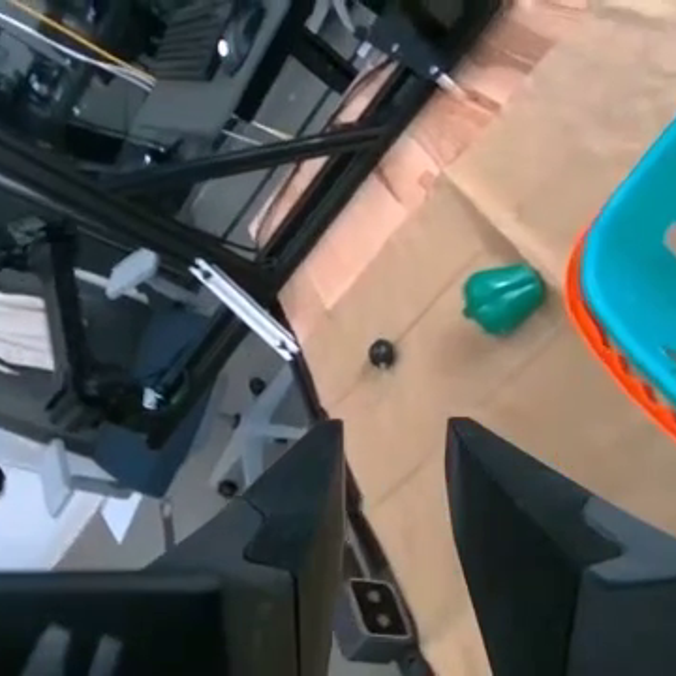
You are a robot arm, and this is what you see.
### The teal basket located at column 673, row 318 is on the left or the right of the end effector?
right

### After a 6 inches push forward along its pointing axis, is the end effector still shy of the teal basket located at column 673, row 318? (Y/N)
Y

